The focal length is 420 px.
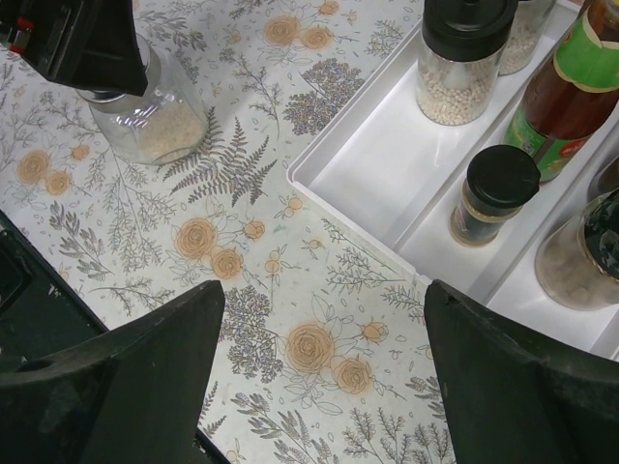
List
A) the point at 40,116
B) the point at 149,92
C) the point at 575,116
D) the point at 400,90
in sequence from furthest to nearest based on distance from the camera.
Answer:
the point at 40,116 > the point at 400,90 > the point at 149,92 > the point at 575,116

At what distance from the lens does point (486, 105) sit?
362 millimetres

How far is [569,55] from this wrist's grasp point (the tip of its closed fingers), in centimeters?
19.3

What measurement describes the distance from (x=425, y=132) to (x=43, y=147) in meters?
0.404

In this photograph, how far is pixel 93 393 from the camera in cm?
6.9

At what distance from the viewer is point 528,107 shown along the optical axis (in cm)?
26.9

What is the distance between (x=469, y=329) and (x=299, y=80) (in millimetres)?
369

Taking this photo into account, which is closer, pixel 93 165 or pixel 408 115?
pixel 408 115

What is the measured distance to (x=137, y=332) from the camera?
0.096 metres

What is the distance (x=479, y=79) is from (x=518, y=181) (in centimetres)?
11.4

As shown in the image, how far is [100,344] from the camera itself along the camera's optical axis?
90 millimetres

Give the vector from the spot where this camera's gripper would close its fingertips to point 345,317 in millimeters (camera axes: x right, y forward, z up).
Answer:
(26, 196, -51)

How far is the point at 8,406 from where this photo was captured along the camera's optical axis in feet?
0.169

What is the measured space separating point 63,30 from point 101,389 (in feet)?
0.770

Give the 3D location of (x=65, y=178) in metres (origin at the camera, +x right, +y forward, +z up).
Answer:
(-0.255, 0.445, 0.056)

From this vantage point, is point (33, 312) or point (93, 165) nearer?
point (33, 312)

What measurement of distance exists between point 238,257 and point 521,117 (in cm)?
25.3

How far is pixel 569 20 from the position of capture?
38.2 cm

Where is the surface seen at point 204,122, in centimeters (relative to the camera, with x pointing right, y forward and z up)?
(-10.2, 41.1, 10.7)

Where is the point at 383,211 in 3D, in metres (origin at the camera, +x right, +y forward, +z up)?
(0.064, 0.361, 0.018)

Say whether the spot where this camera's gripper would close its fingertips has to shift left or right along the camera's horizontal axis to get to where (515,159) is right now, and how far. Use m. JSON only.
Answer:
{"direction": "right", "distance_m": 0.119}

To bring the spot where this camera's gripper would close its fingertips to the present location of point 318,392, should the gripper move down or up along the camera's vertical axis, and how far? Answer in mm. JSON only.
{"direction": "down", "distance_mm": 109}

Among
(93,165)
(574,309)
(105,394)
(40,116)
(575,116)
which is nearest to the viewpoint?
(105,394)

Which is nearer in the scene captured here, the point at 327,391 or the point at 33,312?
the point at 327,391

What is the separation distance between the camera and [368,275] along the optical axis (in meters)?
0.351

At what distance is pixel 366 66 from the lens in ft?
1.352
